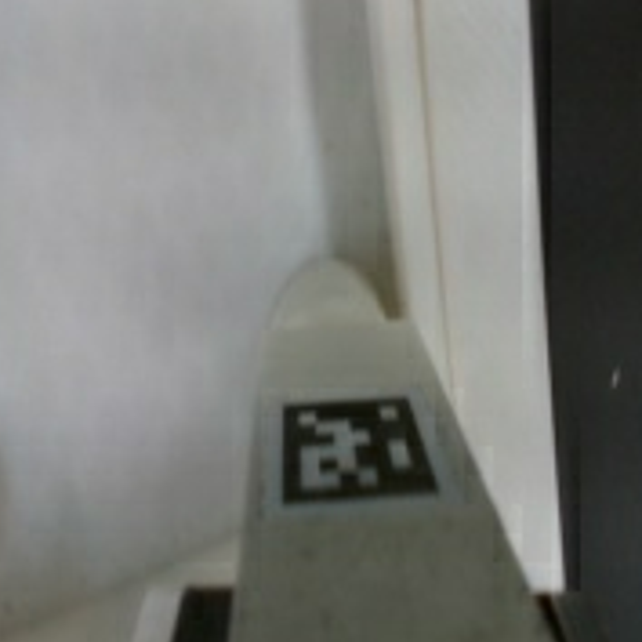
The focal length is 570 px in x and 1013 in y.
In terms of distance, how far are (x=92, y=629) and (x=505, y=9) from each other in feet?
0.42

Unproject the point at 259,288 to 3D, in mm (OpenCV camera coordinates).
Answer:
(-15, -5, 143)

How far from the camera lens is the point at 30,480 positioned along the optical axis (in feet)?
0.48

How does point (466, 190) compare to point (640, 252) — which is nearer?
point (466, 190)

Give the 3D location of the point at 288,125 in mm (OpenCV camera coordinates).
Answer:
(-8, -27, 138)

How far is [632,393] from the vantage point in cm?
15.4

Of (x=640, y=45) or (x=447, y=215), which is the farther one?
(x=640, y=45)

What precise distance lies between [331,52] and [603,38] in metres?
0.07

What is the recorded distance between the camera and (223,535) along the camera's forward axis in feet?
0.50

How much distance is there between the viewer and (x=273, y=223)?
0.14m

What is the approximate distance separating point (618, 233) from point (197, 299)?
10.8cm

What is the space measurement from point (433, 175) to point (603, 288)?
0.205 ft

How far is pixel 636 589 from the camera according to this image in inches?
6.36

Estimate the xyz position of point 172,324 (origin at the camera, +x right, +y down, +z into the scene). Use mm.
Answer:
(-37, 1, 144)

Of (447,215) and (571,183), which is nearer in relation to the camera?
(447,215)

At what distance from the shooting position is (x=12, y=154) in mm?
136

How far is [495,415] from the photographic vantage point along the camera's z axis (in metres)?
0.12

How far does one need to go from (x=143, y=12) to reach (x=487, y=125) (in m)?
0.08

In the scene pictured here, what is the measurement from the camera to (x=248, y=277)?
143 mm

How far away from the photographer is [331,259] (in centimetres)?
14.3
